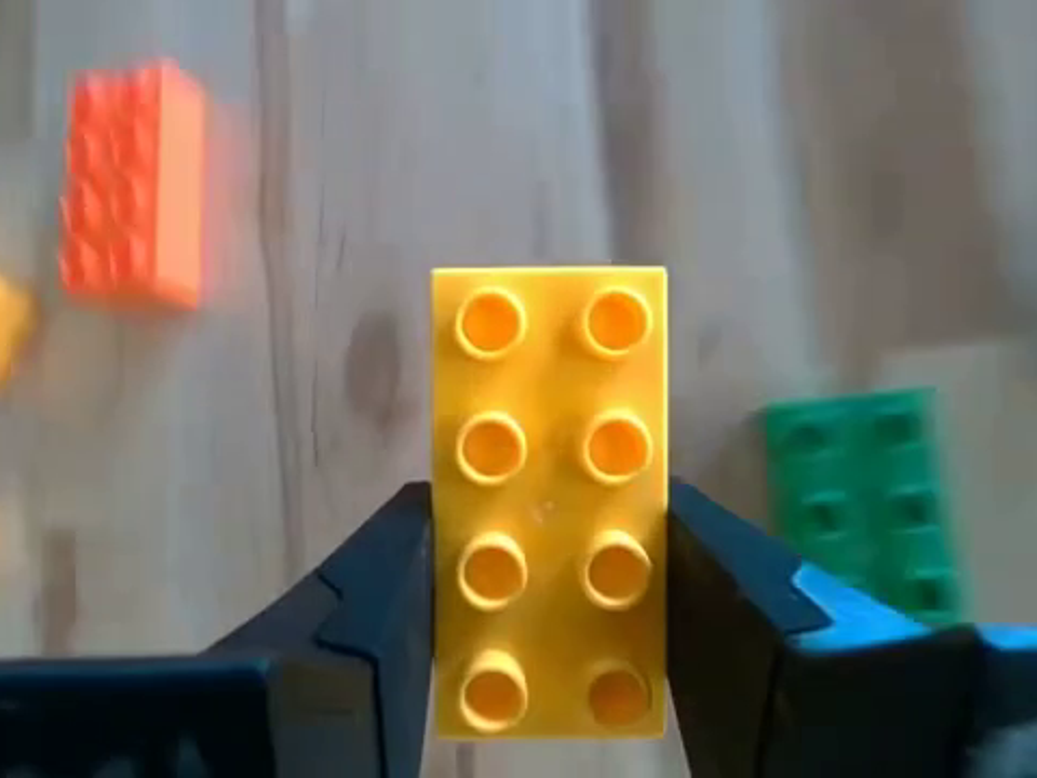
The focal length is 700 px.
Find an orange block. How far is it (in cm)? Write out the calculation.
Position in the image: (132, 260)
Endpoints: (130, 304), (137, 71)
Apparent size = √((137 - 130)² + (304 - 71)²) = 233 px
Actual size ≈ 6.7 cm
Depth = focal length × actual size / apparent size = 700 × 6.7 / 233 = 20.1 cm
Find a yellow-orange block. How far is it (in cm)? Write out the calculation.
Position in the image: (549, 333)
Endpoints: (549, 269), (549, 735)
Apparent size = 735 - 269 = 466 px
Actual size ≈ 6.0 cm
Depth = focal length × actual size / apparent size = 700 × 6.0 / 466 = 9.0 cm
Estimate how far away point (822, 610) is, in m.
0.066
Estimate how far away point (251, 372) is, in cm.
20.1
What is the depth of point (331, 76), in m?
0.205
